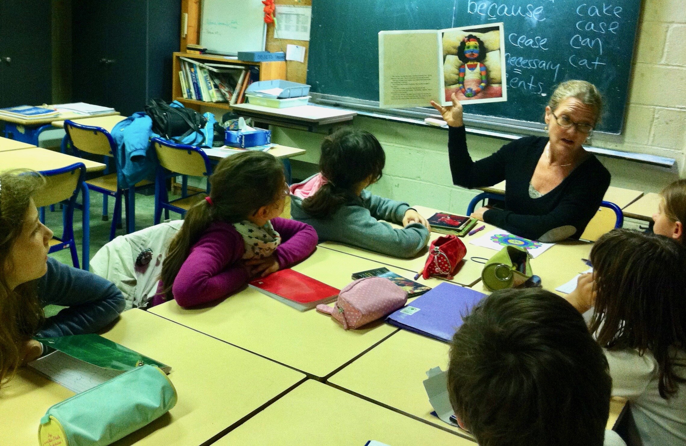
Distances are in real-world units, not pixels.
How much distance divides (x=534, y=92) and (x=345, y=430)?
3.19 metres

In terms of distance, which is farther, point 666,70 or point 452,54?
point 666,70

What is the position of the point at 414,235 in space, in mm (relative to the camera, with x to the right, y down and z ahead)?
(249, 45, 2145)

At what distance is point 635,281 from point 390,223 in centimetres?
125

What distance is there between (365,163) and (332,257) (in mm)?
348

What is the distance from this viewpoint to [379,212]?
8.39ft

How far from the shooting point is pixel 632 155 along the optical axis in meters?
3.56

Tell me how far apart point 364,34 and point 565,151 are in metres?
2.31

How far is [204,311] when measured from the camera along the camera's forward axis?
163 cm

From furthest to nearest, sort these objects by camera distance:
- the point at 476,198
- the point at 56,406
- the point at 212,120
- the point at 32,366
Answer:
the point at 212,120, the point at 476,198, the point at 32,366, the point at 56,406

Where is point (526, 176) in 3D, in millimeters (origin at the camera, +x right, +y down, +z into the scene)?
(773, -195, 2600)

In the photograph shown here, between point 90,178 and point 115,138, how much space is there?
1.95 feet

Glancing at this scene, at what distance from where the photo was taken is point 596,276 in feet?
4.57

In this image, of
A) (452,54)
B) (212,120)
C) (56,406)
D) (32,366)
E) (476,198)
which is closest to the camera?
(56,406)

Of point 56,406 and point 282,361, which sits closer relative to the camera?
point 56,406

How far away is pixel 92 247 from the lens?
156 inches

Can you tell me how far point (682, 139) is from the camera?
346 cm

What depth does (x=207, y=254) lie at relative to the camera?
1688 mm

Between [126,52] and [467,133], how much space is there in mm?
2926

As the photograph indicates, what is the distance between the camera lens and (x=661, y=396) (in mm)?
1278

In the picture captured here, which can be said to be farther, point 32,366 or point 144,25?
point 144,25

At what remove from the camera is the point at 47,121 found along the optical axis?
4066 mm

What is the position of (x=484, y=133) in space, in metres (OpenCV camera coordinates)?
(0.91, -0.58, 3.98)
